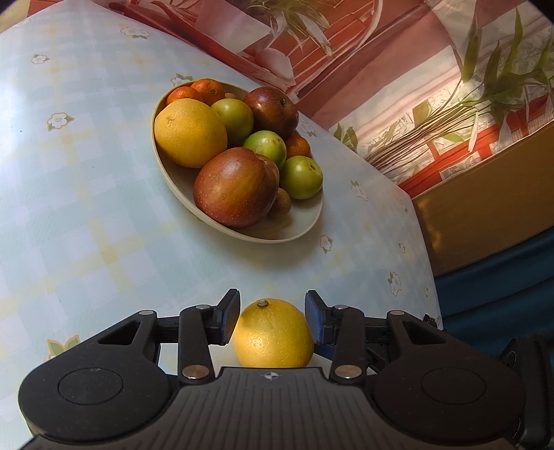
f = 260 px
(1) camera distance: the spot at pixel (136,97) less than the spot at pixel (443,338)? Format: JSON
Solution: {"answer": false}
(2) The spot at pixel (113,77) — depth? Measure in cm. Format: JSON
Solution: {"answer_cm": 19.4}
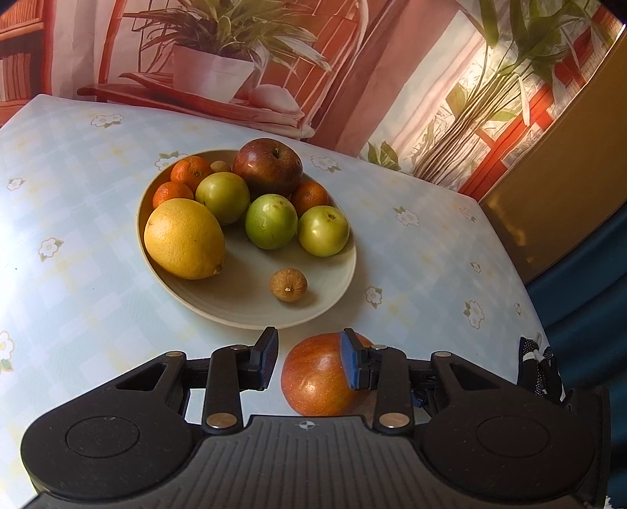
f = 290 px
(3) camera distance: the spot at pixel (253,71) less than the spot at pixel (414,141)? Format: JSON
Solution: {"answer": true}
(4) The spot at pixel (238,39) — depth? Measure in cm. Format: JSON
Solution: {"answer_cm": 33.3}
